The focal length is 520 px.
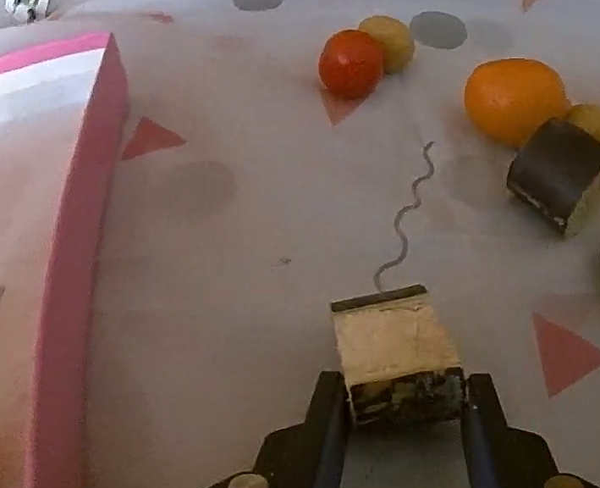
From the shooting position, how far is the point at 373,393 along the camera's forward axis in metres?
0.104

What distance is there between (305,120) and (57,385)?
0.445 ft

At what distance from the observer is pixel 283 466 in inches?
3.34

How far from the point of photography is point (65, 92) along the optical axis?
20.2 centimetres

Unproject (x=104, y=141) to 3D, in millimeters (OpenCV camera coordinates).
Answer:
(-70, -36, 173)

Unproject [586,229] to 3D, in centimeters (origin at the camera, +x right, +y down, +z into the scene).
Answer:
(10.0, -0.5, 16.3)

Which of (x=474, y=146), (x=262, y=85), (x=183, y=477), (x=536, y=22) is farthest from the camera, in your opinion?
(x=536, y=22)

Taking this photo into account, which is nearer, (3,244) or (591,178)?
(591,178)

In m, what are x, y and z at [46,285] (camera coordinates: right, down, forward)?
(-0.061, 0.009, 0.113)

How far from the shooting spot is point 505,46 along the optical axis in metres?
0.241

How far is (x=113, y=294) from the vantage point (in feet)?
0.492

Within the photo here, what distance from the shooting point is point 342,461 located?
0.101 metres

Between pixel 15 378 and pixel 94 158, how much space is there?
73 mm

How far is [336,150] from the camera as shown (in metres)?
0.190

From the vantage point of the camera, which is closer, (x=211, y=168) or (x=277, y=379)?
(x=277, y=379)

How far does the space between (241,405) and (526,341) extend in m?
0.081

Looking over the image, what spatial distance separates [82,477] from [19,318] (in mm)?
56

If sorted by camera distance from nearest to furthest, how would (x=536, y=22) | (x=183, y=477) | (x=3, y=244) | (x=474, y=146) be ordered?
1. (x=183, y=477)
2. (x=3, y=244)
3. (x=474, y=146)
4. (x=536, y=22)

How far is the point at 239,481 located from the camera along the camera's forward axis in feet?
0.263

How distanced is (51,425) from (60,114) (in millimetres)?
147

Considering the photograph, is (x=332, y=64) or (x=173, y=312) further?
(x=332, y=64)

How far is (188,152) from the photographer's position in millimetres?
191

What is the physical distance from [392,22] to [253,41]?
0.223ft
